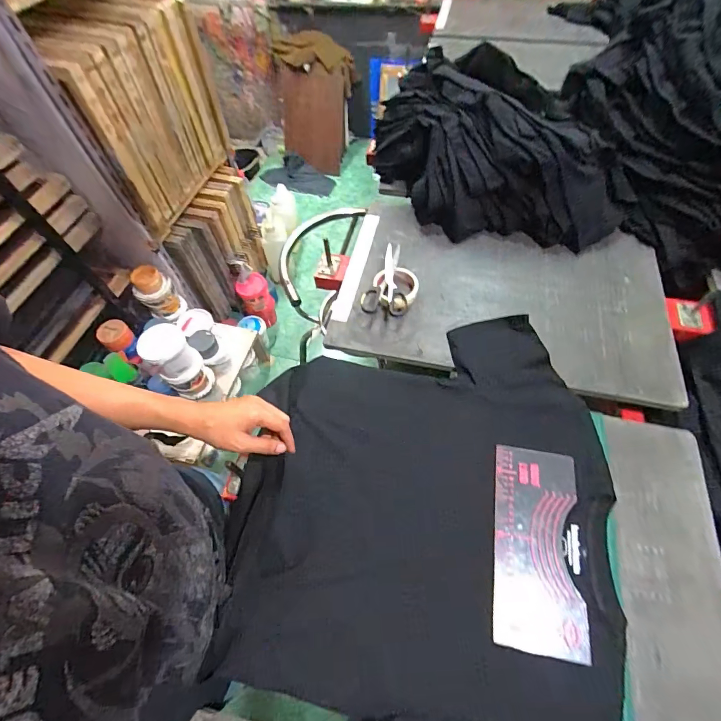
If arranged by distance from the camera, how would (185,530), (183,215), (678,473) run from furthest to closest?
(183,215), (678,473), (185,530)

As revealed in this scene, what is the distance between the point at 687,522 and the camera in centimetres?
54.6

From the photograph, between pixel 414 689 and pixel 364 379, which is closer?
pixel 414 689

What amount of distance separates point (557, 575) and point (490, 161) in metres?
0.785

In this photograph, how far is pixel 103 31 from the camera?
1.002 metres

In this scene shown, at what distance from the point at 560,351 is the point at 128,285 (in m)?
1.424

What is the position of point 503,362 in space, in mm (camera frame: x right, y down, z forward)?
(264, 3, 696)

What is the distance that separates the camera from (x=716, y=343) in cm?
72.8

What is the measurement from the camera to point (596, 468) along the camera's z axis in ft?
1.899

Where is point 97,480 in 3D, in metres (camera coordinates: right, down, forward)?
(-0.176, 0.080, 0.256)

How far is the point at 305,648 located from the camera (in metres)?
0.488

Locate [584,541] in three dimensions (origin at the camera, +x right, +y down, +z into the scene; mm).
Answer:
(319, 258, 536)

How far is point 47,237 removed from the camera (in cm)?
111.5

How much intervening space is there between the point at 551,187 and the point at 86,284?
1.456 m

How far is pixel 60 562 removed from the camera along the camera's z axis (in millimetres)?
221

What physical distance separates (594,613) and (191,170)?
1690mm

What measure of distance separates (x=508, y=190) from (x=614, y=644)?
81.7 centimetres

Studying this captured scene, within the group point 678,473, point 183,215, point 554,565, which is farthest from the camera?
point 183,215

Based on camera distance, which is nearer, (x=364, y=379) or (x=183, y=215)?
(x=364, y=379)

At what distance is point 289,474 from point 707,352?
0.819 m

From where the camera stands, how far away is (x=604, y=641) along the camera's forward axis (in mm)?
477

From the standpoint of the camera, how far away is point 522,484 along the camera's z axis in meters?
0.574
